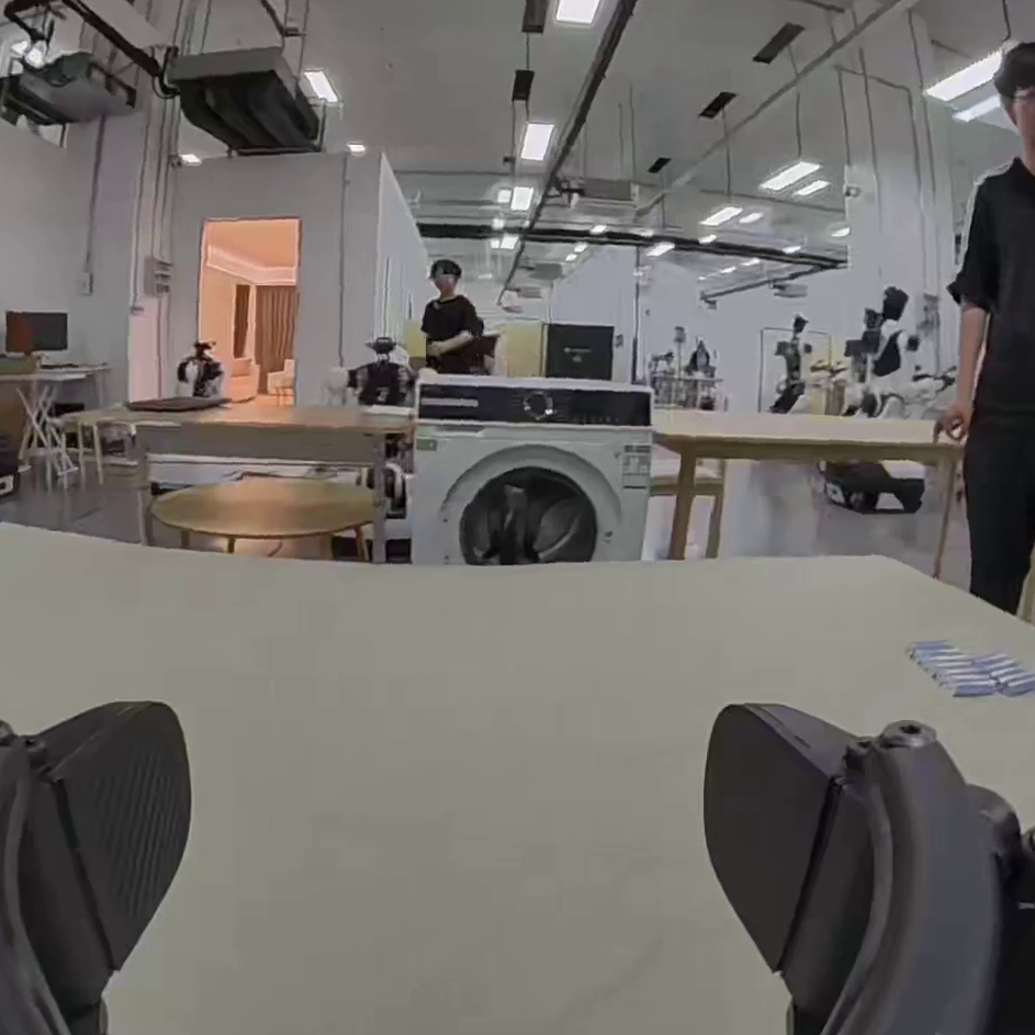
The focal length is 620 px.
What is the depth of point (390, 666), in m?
0.64
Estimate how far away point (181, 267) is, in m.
6.33
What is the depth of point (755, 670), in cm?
61.0
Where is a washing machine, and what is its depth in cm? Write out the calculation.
Pixel: (527, 470)
Endpoints: (413, 466), (650, 479)
Span in the image = sqrt((650 - 413)^2 + (479 - 466)^2) = 237 px
Real span ≈ 58.3 cm
Distance from the camera = focal length * real span / span in the image = 620 * 58.3 / 237 = 152.5 cm
